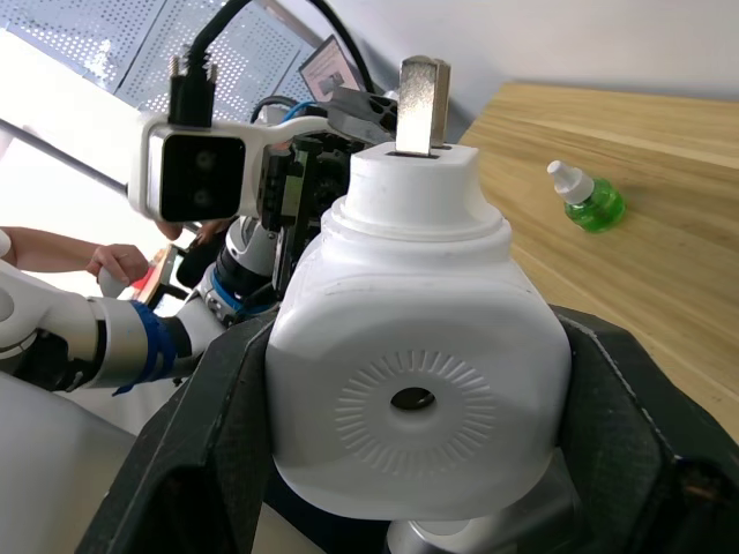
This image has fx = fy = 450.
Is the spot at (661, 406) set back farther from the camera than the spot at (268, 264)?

No

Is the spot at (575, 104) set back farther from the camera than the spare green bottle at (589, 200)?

Yes

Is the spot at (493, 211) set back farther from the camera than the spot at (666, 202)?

No

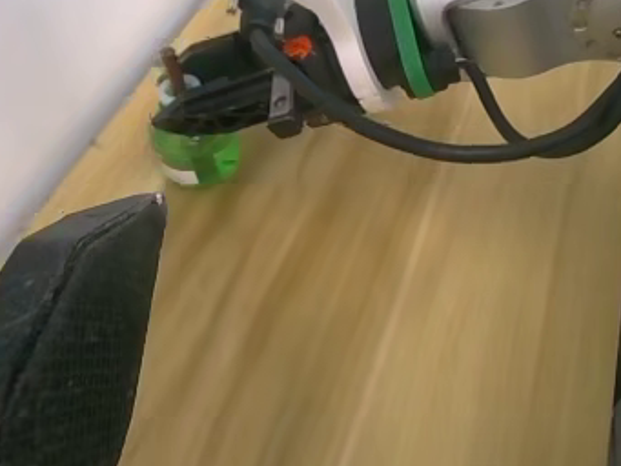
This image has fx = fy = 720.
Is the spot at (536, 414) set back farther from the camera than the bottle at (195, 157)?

No

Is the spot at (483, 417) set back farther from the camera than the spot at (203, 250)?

No

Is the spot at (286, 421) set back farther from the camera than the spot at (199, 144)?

No

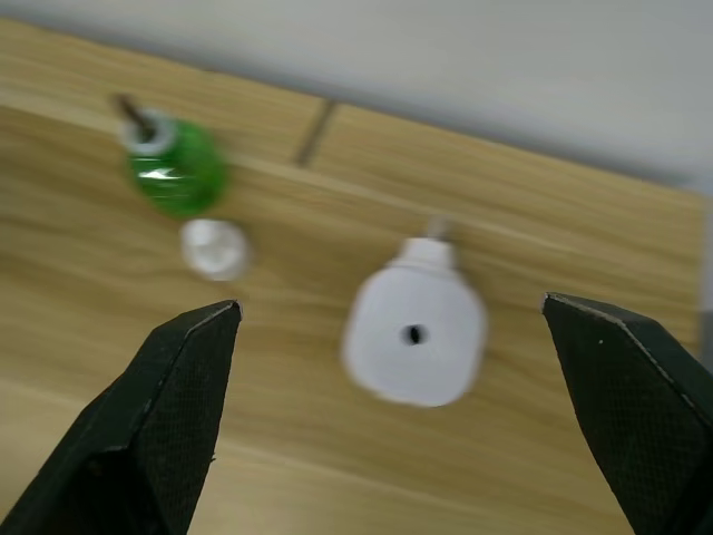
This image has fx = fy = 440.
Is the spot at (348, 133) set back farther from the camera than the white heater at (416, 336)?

Yes

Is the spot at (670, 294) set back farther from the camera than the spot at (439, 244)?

Yes

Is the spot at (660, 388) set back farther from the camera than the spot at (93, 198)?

No

